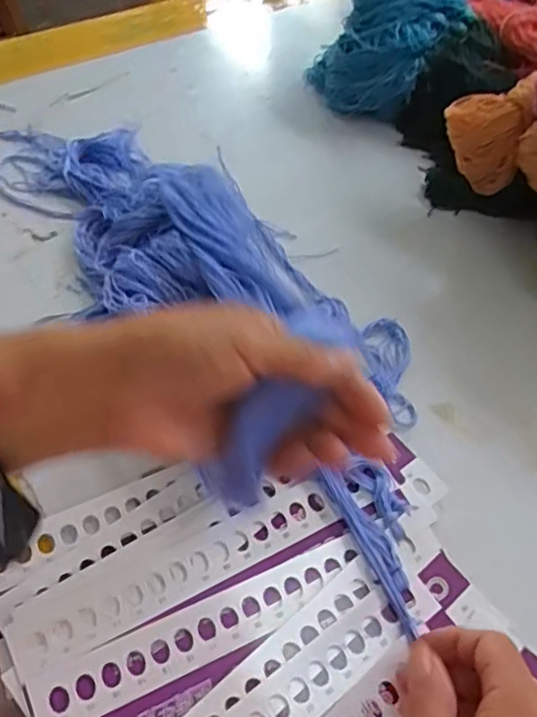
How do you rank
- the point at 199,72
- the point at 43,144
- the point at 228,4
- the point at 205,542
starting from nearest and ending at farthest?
the point at 205,542 → the point at 43,144 → the point at 199,72 → the point at 228,4

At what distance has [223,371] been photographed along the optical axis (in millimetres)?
274

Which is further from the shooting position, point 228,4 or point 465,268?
point 228,4

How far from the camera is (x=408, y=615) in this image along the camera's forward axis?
0.351 metres

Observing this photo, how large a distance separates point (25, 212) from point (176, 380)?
33.7cm

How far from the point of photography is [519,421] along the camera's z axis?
44.3cm

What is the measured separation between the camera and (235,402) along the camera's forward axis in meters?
0.286

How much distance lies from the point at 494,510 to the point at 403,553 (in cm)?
7.4

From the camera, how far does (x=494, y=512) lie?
15.69 inches

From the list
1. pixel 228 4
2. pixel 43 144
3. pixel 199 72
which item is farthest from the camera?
pixel 228 4

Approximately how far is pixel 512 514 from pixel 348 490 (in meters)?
0.109

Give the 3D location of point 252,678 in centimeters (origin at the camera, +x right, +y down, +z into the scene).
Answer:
(-0.9, 16.9, 32.3)

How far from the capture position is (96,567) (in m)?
0.348

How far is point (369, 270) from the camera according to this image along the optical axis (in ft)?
1.681

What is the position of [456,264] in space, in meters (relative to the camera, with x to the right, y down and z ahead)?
(0.159, -0.079, 0.525)

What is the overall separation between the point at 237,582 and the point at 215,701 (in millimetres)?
61

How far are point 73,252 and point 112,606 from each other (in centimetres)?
29.1

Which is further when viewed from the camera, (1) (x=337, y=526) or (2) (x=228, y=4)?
(2) (x=228, y=4)

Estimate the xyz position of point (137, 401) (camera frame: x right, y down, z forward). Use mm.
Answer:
(-58, 19, 270)

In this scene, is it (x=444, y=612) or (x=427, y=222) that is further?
(x=427, y=222)

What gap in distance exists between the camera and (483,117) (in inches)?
20.62

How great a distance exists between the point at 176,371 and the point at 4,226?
13.02 inches

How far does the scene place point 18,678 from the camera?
1.018 ft
